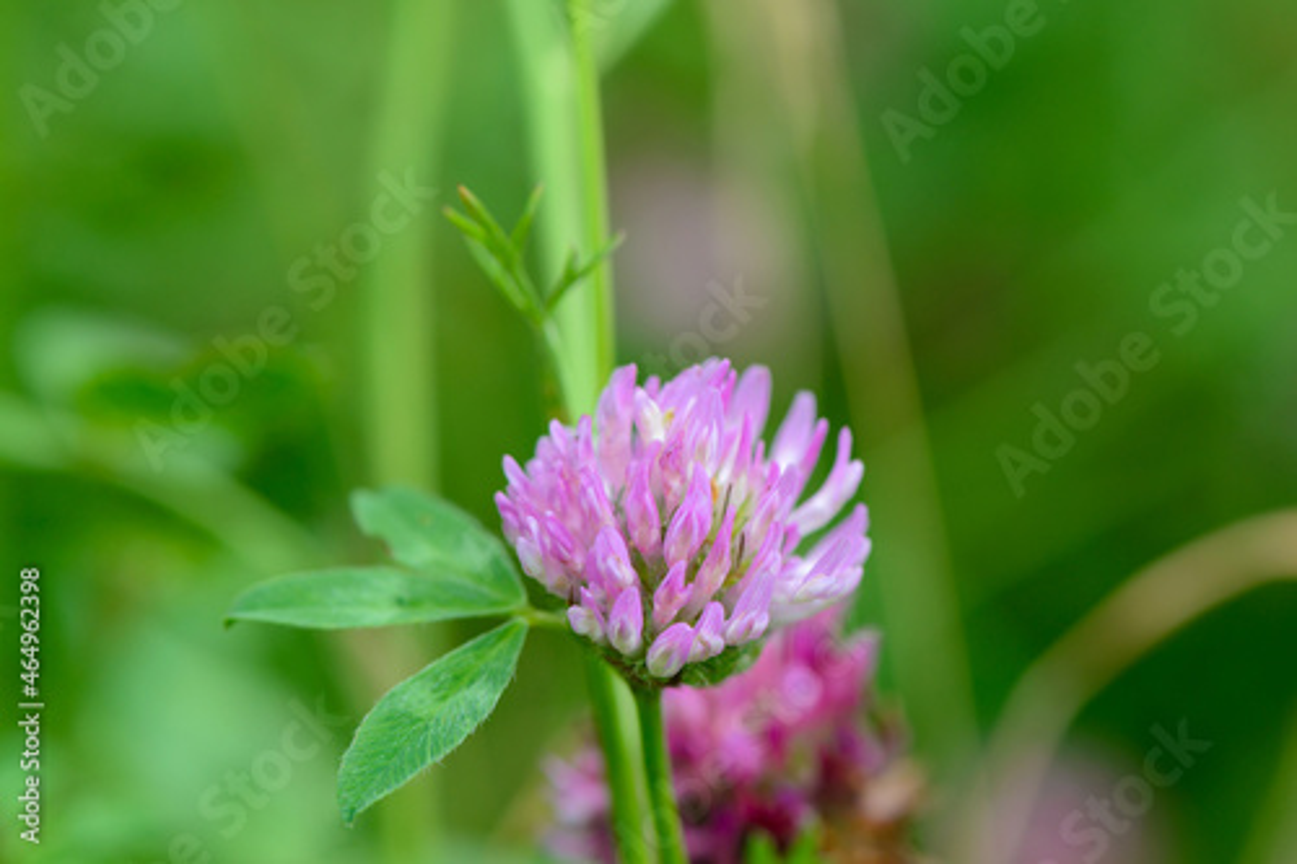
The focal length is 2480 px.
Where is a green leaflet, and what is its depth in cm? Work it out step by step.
Location: (367, 600)
Edge pixels: (234, 603), (514, 600)
Size in the image = √((514 − 234)² + (603 − 600)²) = 280 px
Physical size ≈ 2.0 cm
Depth = focal length × physical size / size in the image = 2480 × 2.0 / 280 = 17.7 cm
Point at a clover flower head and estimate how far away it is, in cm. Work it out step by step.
Location: (686, 517)
Edge pixels: (504, 528), (865, 509)
Size in the image = √((865 − 504)² + (528 − 509)²) = 361 px
Physical size ≈ 2.4 cm
Depth = focal length × physical size / size in the image = 2480 × 2.4 / 361 = 16.5 cm
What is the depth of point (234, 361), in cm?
25.1
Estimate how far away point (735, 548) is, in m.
0.170
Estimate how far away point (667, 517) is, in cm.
17.0
